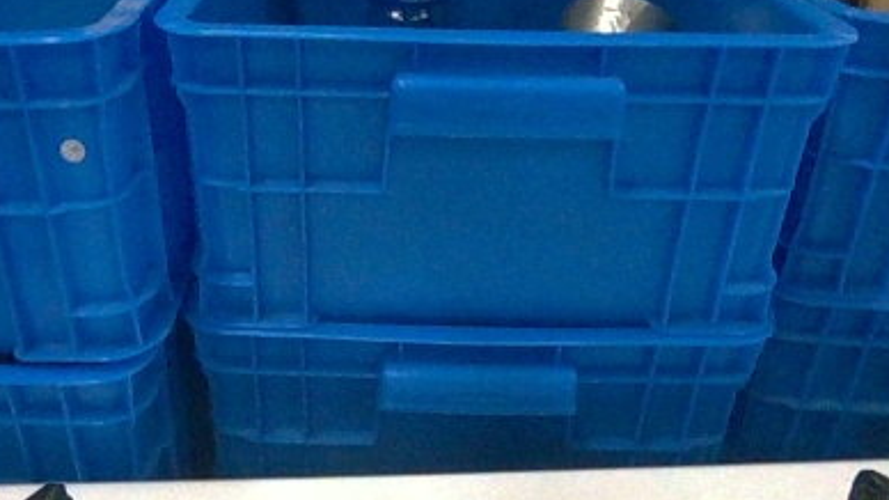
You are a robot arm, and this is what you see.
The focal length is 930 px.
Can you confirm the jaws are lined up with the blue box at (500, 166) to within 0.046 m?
no

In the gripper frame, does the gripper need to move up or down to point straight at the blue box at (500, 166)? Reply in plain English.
For pointing at the blue box at (500, 166), the required vertical shift in the gripper's own frame is down.

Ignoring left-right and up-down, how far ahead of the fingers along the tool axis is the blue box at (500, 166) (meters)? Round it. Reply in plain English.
Along the gripper's pointing direction, the blue box at (500, 166) lies ahead of the fingertips by 0.33 m.

